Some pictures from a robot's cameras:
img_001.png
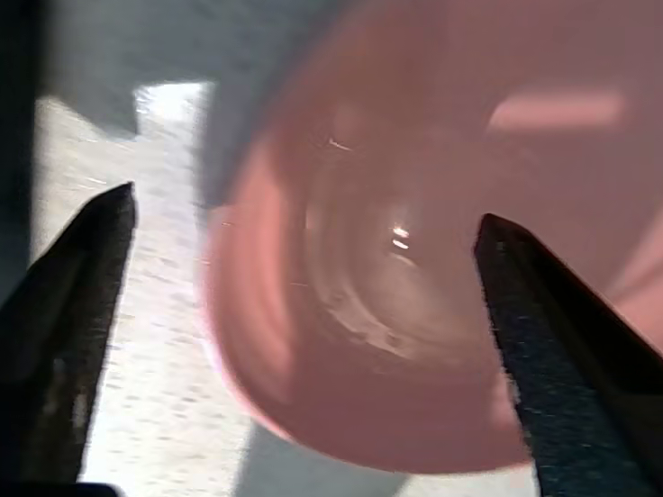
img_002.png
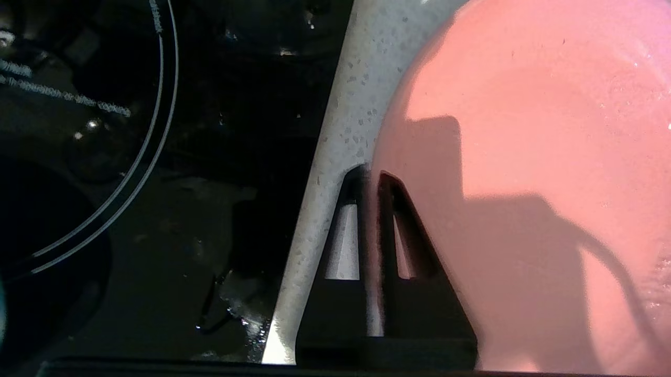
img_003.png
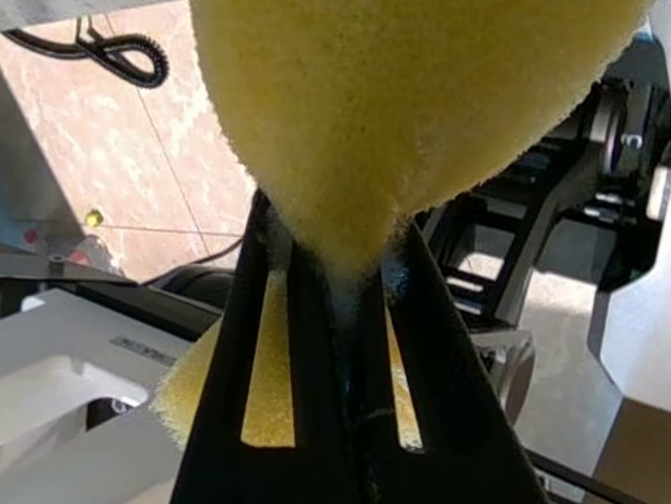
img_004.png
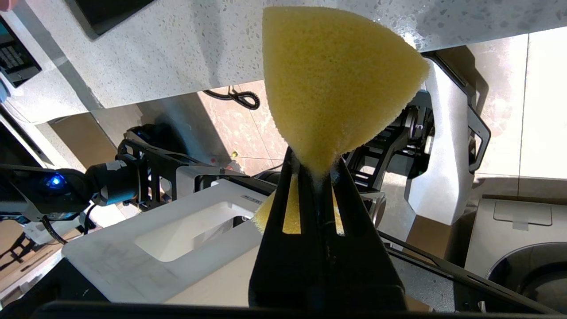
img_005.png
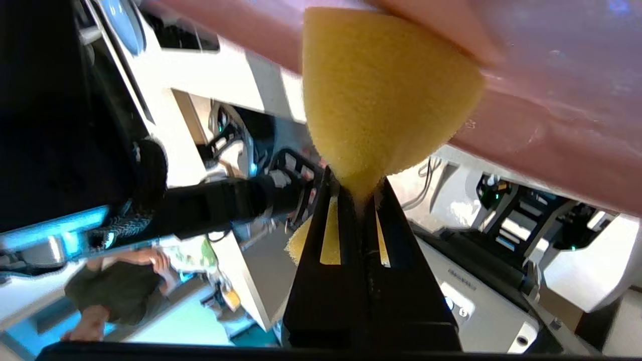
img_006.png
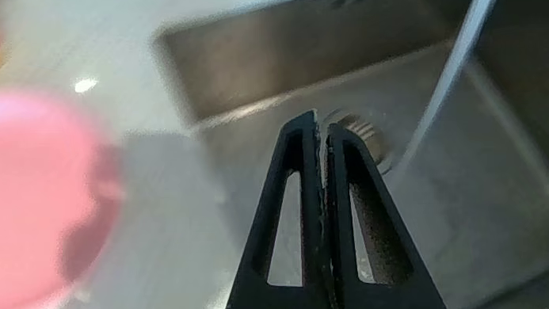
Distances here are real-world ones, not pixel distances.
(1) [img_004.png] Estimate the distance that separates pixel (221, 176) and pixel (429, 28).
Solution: Around 39.7 cm.
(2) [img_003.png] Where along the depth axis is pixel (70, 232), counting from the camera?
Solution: I'd estimate 200.1 cm.
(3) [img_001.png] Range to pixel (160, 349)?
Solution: It's 17.3 cm away.
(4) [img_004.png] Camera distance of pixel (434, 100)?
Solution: Estimated at 77.3 cm.
